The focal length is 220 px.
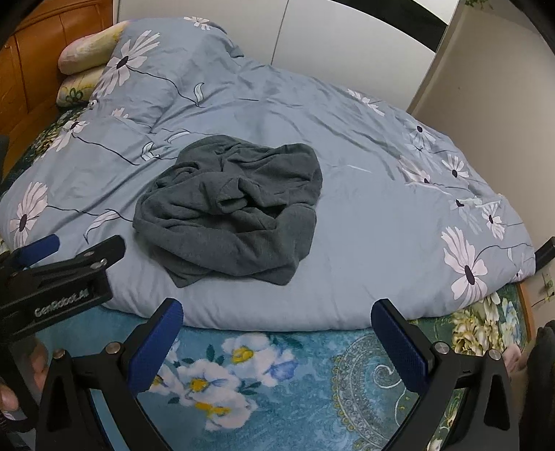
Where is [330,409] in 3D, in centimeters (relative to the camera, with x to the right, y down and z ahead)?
(7.2, 24.6, 21.7)

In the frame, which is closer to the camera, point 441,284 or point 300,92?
point 441,284

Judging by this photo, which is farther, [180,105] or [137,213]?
[180,105]

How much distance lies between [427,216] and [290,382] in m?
0.433

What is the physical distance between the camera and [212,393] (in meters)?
0.210

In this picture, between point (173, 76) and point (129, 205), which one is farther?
point (173, 76)

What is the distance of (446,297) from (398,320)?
0.353 metres

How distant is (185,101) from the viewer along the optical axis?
47.2cm

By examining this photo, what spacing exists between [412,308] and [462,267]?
0.198m

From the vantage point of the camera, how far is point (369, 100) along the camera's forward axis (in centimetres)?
85.7

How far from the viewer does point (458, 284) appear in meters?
0.328

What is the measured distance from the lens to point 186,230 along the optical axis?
0.846ft

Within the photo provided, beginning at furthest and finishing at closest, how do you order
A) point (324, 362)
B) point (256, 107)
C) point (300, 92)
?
point (300, 92)
point (256, 107)
point (324, 362)

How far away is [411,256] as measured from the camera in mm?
348

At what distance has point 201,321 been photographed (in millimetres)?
238

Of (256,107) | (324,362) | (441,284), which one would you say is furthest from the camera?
(256,107)

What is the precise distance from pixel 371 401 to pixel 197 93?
757 mm

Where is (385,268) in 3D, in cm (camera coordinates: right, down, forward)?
(17.5, 6.8, 32.4)

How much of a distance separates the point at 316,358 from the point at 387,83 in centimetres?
140.3

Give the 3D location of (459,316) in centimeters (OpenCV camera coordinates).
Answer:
(40.2, 19.3, 33.6)

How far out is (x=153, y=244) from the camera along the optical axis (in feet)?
0.804

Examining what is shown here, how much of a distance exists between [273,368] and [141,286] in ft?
0.648

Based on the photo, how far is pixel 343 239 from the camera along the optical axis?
0.343m
